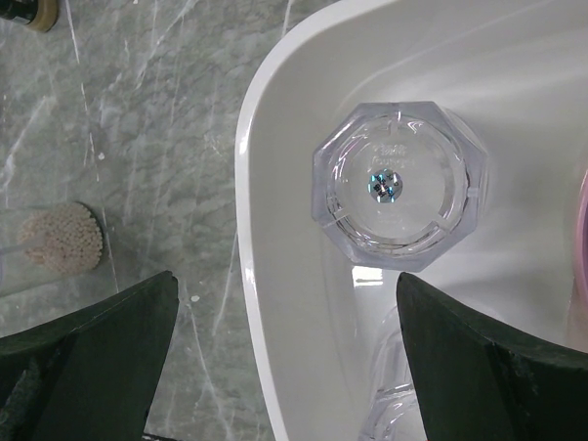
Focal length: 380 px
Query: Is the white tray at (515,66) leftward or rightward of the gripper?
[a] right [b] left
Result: a
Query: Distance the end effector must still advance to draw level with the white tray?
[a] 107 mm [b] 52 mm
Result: a
